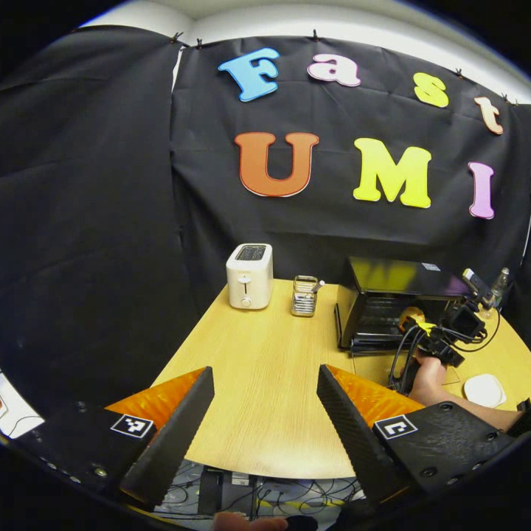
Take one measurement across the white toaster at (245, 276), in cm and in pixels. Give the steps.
Real span ≈ 12.3 cm
Edges: (227, 276), (272, 276)
Span in pixels = 272 - 227 = 45 px
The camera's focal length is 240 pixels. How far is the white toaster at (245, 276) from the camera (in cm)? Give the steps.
Depth = focal length × real span / span in pixels = 240 × 12.3 / 45 = 65.6 cm
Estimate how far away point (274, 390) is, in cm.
40.4
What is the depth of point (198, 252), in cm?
92.7
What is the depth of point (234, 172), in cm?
79.3
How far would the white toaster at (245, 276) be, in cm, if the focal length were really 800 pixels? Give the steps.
Depth = focal length × real span / span in pixels = 800 × 12.3 / 45 = 218.7 cm
